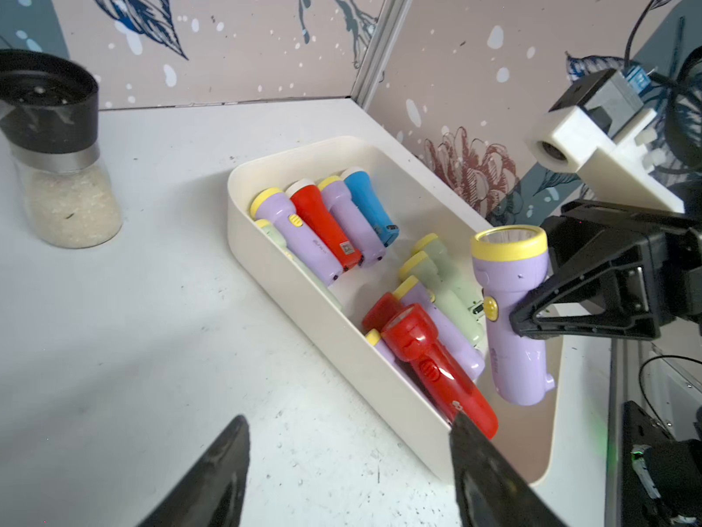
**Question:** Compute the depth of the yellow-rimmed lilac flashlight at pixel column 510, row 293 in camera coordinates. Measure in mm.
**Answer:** Close to 195 mm.

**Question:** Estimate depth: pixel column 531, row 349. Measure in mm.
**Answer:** Estimated at 207 mm.

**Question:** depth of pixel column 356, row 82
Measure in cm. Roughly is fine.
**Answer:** Looks like 73 cm.

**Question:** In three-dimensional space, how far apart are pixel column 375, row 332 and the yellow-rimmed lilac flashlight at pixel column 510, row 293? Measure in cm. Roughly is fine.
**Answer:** Straight line: 12 cm.

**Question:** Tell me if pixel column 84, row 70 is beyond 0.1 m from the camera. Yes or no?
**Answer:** Yes.

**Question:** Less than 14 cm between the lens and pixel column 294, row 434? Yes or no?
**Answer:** No.

